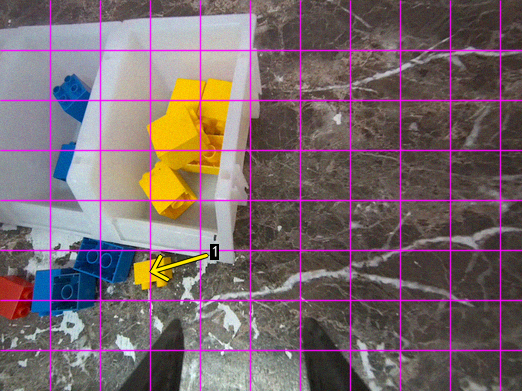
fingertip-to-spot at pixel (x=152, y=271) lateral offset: 8.1 cm left
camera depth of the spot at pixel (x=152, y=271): 21.5 cm
